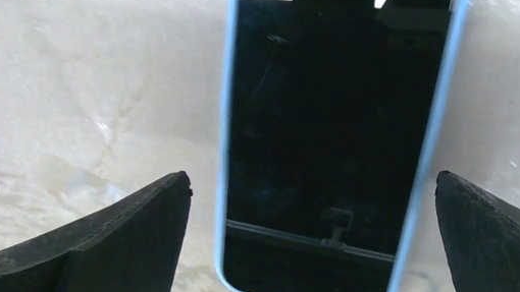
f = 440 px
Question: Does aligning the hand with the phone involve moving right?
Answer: yes

